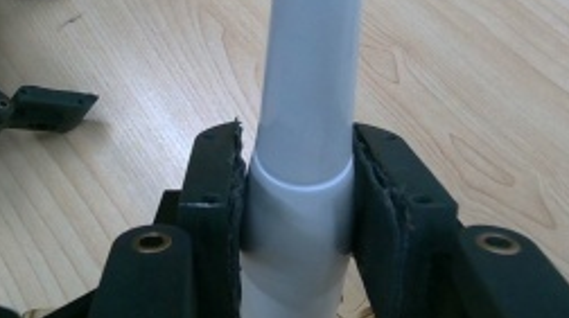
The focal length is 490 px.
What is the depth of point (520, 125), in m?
0.244
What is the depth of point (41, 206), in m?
0.233
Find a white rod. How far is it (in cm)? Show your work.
Location: (301, 165)
Opposite edges: (257, 129), (350, 135)
Size in the image = √((350 − 257)² + (135 − 129)²) = 93 px
Actual size ≈ 1.6 cm
Depth = focal length × actual size ÷ size in the image = 490 × 1.6 ÷ 93 = 8.4 cm
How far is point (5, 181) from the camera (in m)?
0.240
